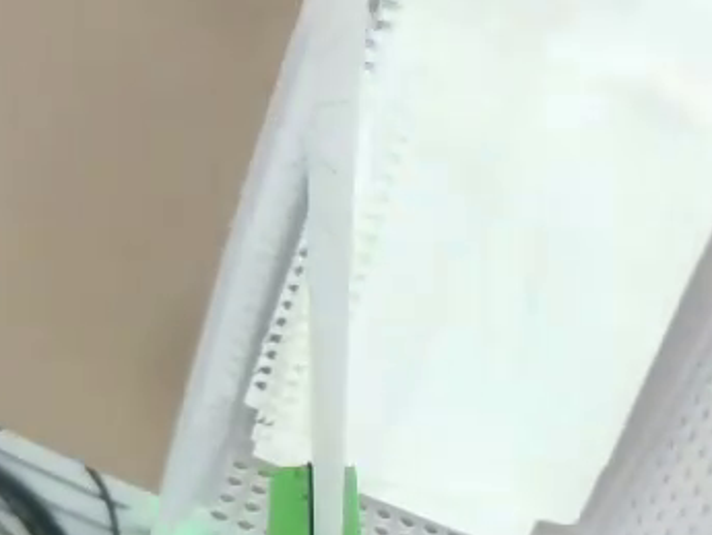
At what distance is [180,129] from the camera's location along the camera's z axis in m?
0.303

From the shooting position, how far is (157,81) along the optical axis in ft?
0.977

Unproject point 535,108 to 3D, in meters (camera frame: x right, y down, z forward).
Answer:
(0.068, -0.062, 0.280)

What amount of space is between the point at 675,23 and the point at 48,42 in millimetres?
254

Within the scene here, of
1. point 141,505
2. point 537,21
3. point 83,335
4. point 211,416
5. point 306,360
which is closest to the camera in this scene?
point 537,21

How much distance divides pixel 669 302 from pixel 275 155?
0.176 m

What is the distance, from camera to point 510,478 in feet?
1.077

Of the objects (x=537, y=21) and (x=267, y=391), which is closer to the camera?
(x=537, y=21)

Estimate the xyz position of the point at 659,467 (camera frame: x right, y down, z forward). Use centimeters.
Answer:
(13.2, 8.5, 30.0)

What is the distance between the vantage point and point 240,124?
0.984 ft

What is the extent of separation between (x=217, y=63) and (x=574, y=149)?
0.477 feet

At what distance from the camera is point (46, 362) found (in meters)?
0.345

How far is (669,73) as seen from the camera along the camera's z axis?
0.878 ft

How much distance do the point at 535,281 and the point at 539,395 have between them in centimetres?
5.2

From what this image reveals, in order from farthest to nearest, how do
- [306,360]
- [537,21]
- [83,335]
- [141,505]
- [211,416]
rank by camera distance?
[141,505] → [83,335] → [306,360] → [211,416] → [537,21]

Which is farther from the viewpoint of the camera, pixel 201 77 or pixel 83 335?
pixel 83 335

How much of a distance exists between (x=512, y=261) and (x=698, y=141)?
9.1 centimetres

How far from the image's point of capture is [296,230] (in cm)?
30.5

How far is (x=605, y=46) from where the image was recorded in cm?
26.8

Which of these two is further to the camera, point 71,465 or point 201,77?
point 71,465

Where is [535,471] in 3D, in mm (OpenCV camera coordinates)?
(82, 92, 326)

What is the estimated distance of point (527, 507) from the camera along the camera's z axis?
33.0cm

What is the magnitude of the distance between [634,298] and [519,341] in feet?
0.172
